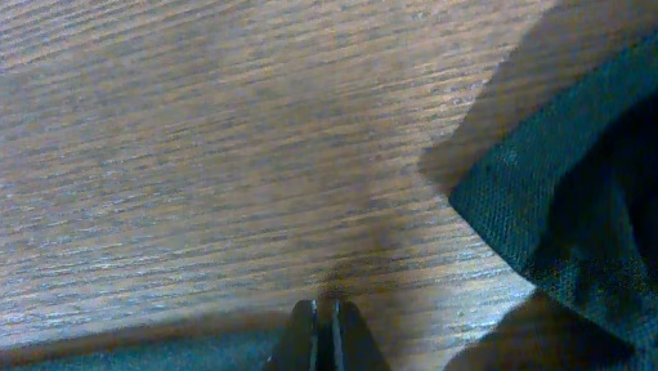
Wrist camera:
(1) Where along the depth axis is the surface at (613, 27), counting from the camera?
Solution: The depth is 0.091 m.
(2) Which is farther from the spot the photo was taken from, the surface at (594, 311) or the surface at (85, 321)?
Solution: The surface at (85, 321).
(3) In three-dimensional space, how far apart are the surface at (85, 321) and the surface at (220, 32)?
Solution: approx 0.085 m
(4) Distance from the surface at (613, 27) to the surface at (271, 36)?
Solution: Close to 0.079 m.
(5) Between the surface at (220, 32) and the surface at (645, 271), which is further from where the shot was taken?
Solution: That's the surface at (220, 32).
